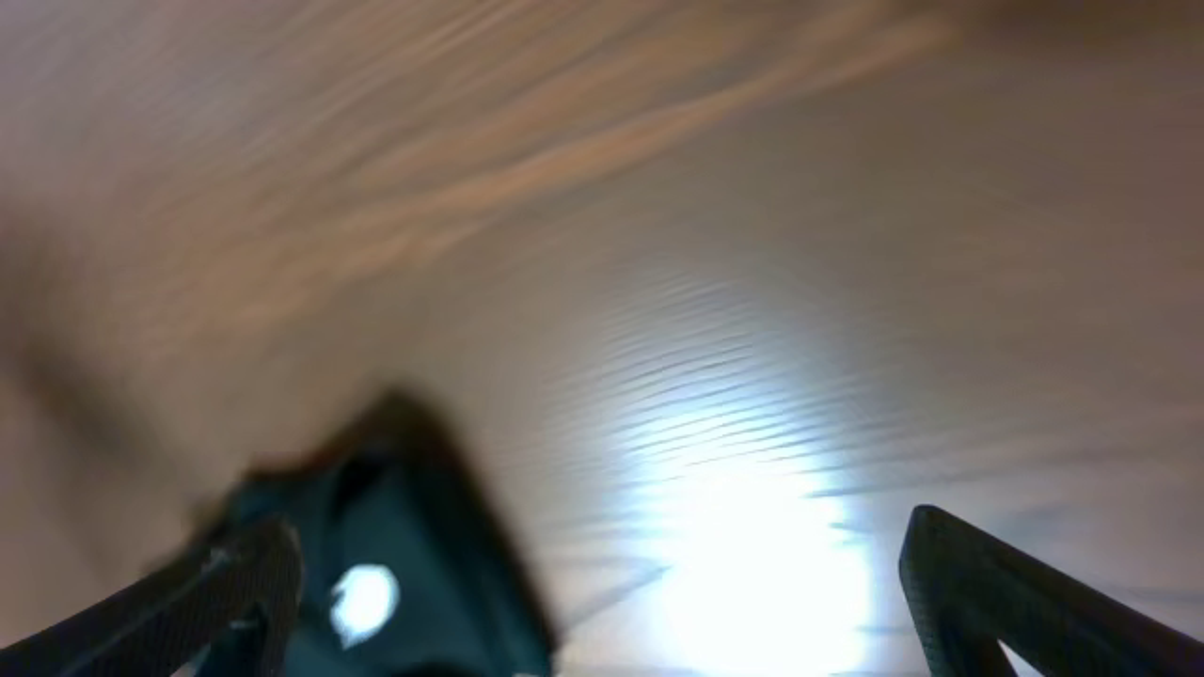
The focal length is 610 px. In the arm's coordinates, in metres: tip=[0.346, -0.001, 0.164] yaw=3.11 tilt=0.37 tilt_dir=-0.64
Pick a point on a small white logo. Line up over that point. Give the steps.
Small white logo: at (365, 591)
Where the gripper would land: (725, 334)
Gap right in the image ≈ -0.179 m
Gap up in the image ≈ -0.151 m
Image right, in the arm's axes = (cos(yaw), sin(yaw)) = (cos(3.11), sin(3.11)) = (-1.000, 0.032)
Image up, in the arm's axes = (-sin(yaw), cos(yaw)) = (-0.032, -1.000)
Move = gap right · image right + gap up · image up = -0.179 · (-1.000, 0.032) + (-0.151) · (-0.032, -1.000) = (0.184, 0.145) m
New position = tip + move = (0.346, -0.001) + (0.184, 0.145) = (0.530, 0.144) m
Length of the move = √(0.184² + 0.145²) = 0.234 m
Already lined up (within 0.02 m)? 0.234 ≥ 0.02, so no
